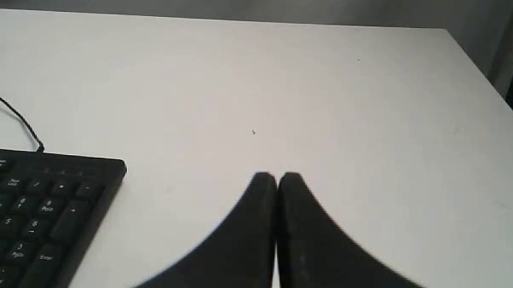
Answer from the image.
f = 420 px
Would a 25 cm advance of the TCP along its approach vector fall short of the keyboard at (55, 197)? no
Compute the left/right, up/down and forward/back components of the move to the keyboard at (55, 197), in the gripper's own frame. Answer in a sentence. The TCP reaches the keyboard at (55, 197) after a tool-frame translation of 16.3 cm left, 10.1 cm down and 17.8 cm forward.
